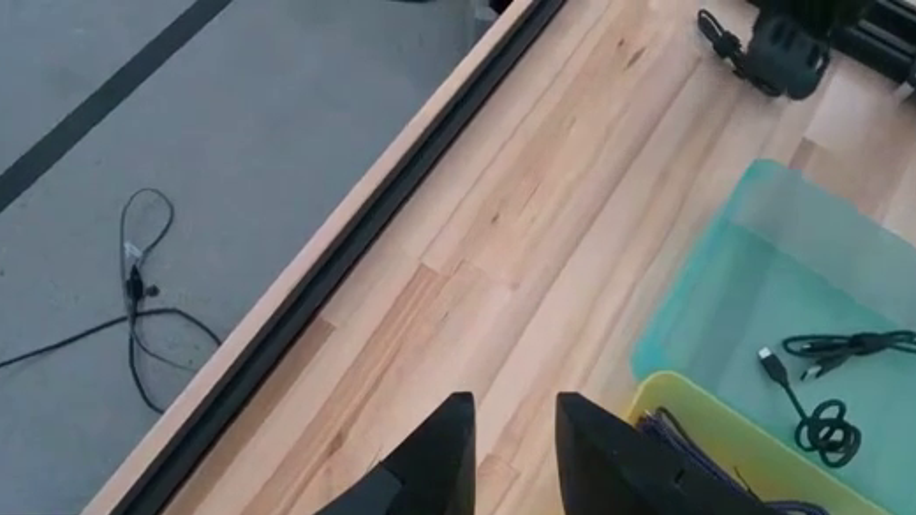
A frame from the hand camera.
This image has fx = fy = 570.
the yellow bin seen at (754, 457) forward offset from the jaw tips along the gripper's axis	22 centimeters.
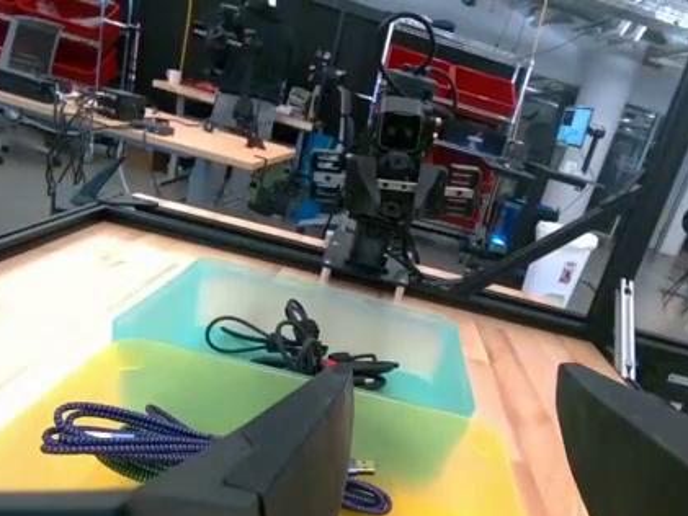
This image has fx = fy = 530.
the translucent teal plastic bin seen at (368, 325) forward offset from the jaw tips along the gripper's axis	40 centimeters.
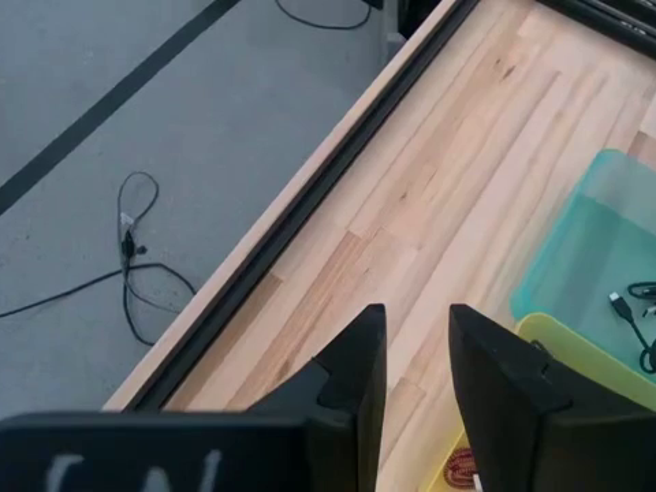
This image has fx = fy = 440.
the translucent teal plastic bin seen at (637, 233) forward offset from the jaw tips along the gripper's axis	35 centimeters.
